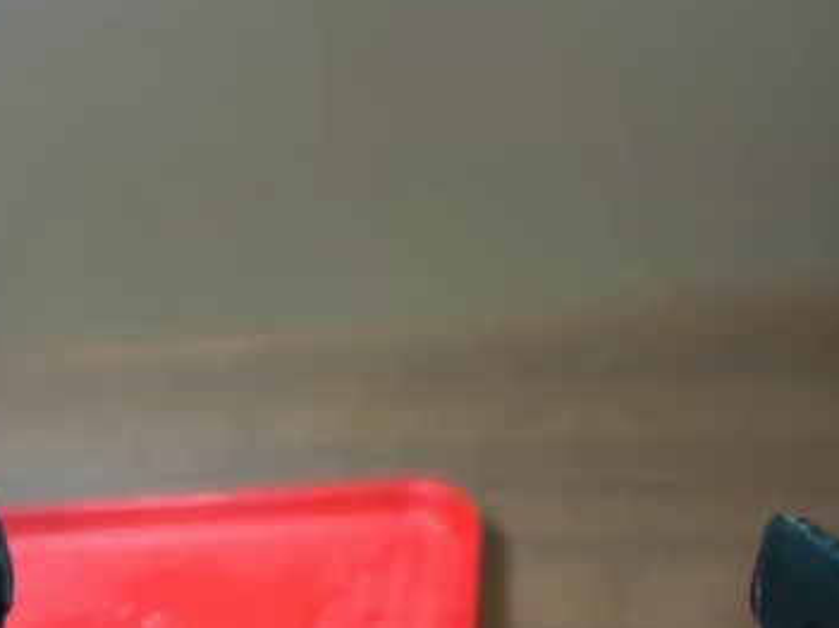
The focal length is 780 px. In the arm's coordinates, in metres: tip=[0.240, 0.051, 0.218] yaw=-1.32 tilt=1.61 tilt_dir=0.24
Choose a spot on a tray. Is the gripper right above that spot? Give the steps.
Tray: pixel (297, 590)
Spot straight below the gripper: below the image
Error right in the image ~ -0.096 m
Error up in the image ~ 0.237 m
Image right, in the arm's axes = (cos(yaw), sin(yaw)) = (cos(-1.32), sin(-1.32)) = (0.248, -0.969)
Image up, in the arm's axes = (-sin(yaw), cos(yaw)) = (0.969, 0.248)
Move = error right * image right + error up * image up = -0.096 * (0.248, -0.969) + 0.237 * (0.969, 0.248) = (0.206, 0.152) m
Target = tip + move = (0.240, 0.051) + (0.206, 0.152) = (0.446, 0.203) m
Distance to move = sqrt(0.206**2 + 0.152**2) = 0.256 m
Lined up (within 0.02 m)? 0.256 >= 0.02, so no
